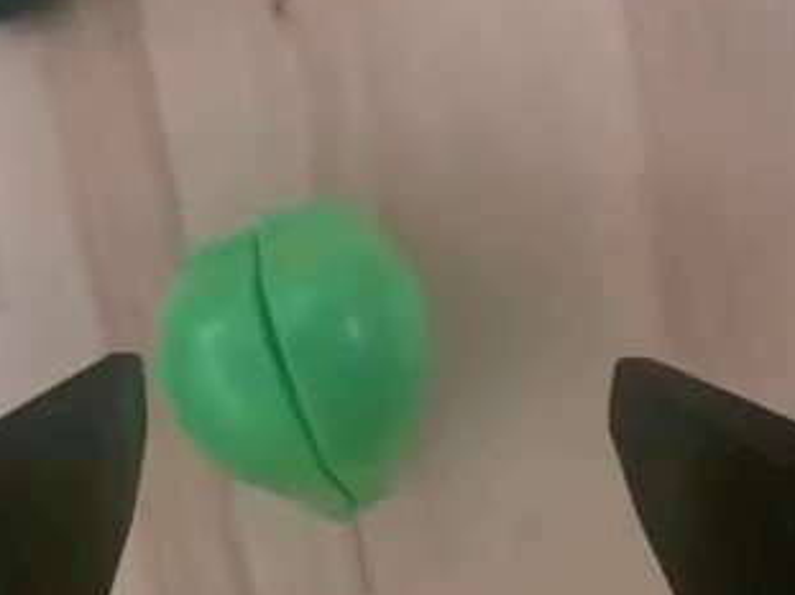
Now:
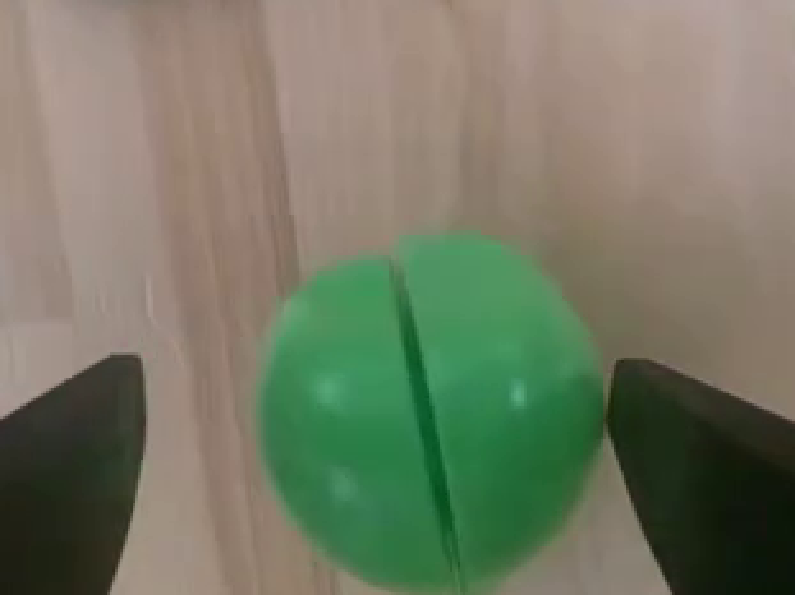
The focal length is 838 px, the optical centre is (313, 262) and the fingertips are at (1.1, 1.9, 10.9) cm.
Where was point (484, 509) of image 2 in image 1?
[335, 418]
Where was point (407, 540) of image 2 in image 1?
[281, 450]
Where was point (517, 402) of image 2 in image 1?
[353, 335]
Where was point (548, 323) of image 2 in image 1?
[380, 267]
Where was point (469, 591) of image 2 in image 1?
[346, 487]
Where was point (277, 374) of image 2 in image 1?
[172, 333]
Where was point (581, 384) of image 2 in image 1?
[411, 316]
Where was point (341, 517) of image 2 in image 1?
[225, 435]
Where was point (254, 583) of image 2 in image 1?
[167, 516]
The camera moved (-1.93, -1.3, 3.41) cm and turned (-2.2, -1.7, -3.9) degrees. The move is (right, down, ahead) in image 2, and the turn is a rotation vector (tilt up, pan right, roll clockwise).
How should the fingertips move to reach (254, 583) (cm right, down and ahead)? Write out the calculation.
Match in image 1: (167, 516)
Lens distortion: small
Corrected for the turn = (167, 516) rotated by (2.2, 1.7, 3.9) degrees = (178, 471)
Parallax in y = 471 - 583 = -112 px
Pixels from centre = 471 - 262 = 209 px
Depth = (focal length · move down - pixels from centre · move ahead) / parallax = (838 · (-1.3) - 209 · 3.41) / (-112) = (-1089.4 - 712.69) / (-112) = -1802.09 / (-112) = 16.1 cm
Right of the camera = (x - centre x) · depth / focal length = (254 - 313) · 16.1 / 838 = -1.1 cm
Down from the camera = (y - centre y) · depth / focal length = (583 - 262) · 16.1 / 838 = 6.2 cm
From the fingertips = (right, down, depth) - fingertips = (-1.1, 6.2, 16.1) - (1.1, 1.9, 10.9) = (-2.2, 4.3, 5.2) cm
Would closing now pinch that exact spot? no
